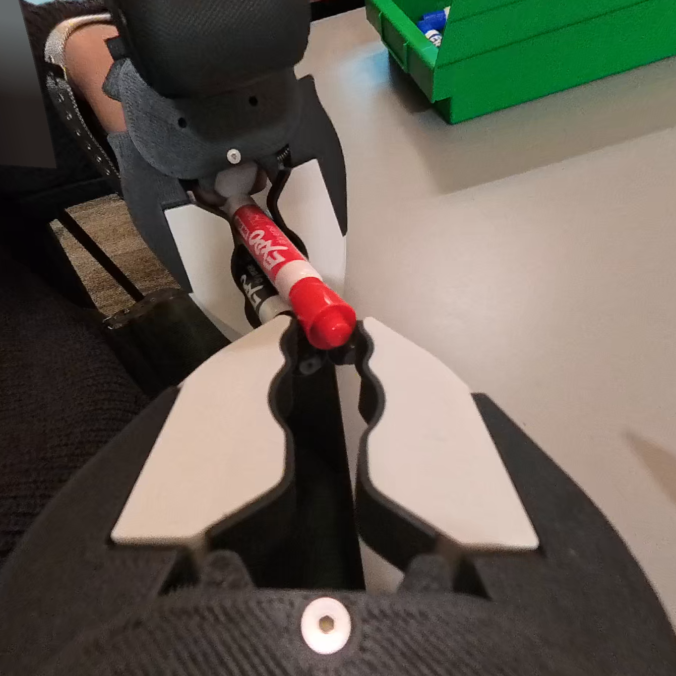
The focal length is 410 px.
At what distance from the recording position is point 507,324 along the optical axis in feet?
0.750

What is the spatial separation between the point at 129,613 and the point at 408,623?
0.035 m

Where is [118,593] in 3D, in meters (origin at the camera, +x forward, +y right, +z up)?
(0.055, -0.031, -0.036)

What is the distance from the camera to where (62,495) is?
0.068 meters

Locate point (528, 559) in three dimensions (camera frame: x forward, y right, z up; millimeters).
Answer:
(63, 29, -34)

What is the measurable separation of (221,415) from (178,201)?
128 mm

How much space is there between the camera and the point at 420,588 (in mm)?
57

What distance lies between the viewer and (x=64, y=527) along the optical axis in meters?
0.063

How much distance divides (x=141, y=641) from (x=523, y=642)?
0.151ft

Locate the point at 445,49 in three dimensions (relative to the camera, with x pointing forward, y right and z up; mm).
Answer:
(290, 74, 201)

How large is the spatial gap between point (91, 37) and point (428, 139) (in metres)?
0.242

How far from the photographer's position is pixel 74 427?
7.80 inches

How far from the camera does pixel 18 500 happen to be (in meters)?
0.164

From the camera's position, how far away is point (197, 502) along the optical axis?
0.224ft

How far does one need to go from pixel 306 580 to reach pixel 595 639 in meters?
0.148

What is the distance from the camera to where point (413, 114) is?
1.205 ft

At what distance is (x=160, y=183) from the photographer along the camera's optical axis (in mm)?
173
